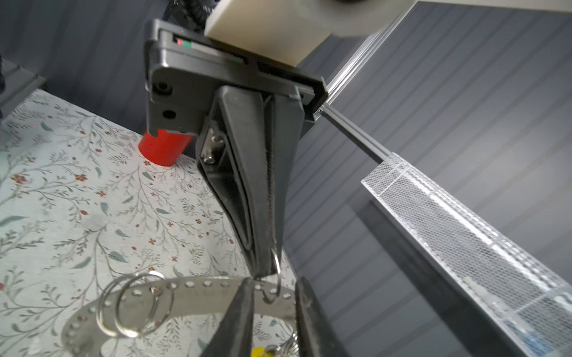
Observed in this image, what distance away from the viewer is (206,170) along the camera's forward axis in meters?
0.123

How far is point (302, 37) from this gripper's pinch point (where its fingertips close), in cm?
11.6

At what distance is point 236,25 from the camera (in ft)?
0.303

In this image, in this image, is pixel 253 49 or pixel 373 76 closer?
pixel 253 49

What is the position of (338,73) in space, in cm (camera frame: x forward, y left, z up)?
(83.9, -26.3, 39.7)

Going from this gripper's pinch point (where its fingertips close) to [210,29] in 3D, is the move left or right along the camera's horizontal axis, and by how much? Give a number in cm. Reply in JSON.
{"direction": "left", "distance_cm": 3.0}

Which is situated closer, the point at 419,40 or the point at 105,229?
the point at 105,229

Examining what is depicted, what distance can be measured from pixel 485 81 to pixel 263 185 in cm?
76.0

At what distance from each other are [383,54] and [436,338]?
2.772 feet

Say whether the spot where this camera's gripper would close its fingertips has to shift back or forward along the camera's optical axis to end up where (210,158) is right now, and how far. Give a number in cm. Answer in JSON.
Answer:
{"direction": "forward", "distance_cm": 2.7}

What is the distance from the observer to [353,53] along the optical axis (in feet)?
2.676

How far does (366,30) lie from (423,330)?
62.5 centimetres

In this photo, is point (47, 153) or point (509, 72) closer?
point (47, 153)

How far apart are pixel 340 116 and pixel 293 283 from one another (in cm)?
59.4

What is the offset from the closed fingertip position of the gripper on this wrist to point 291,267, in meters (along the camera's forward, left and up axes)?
(0.599, -0.056, -0.253)

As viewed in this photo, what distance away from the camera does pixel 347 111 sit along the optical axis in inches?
31.51

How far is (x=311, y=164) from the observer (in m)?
0.829

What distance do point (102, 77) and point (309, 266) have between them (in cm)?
82.2

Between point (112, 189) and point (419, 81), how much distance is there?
899 millimetres

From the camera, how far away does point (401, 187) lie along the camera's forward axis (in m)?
0.478

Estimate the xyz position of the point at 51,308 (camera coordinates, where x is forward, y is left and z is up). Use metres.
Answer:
(0.248, 0.277, -0.156)

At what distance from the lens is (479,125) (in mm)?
513

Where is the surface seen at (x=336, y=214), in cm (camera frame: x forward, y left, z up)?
(68.5, -20.8, -13.2)

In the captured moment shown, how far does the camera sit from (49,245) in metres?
0.287

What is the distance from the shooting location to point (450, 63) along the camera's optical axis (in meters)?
0.608

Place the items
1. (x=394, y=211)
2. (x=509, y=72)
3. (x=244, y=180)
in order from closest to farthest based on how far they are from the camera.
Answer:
1. (x=244, y=180)
2. (x=394, y=211)
3. (x=509, y=72)

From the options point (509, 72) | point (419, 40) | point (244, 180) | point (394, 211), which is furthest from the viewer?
point (419, 40)
